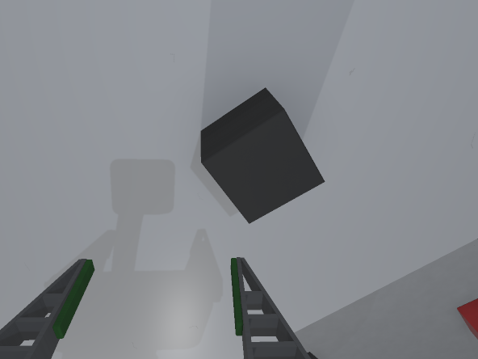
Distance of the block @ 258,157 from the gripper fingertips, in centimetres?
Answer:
approx 7.4 cm
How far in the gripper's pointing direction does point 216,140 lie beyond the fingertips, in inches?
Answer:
Approximately 2.6 in.
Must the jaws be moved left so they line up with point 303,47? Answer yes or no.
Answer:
no
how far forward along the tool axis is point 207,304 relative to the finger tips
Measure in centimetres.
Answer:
10.3 cm.
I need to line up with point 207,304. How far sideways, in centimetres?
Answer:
Close to 1.5 cm right.
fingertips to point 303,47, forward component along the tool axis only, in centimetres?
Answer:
Around 10.4 cm to go.
